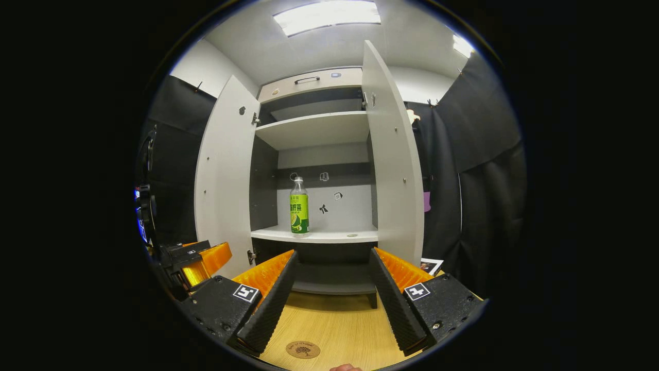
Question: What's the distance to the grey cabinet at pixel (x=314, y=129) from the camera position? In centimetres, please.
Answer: 58.5cm

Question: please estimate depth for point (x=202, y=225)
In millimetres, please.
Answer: 301mm

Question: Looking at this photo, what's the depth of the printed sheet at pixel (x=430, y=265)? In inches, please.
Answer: 17.7in

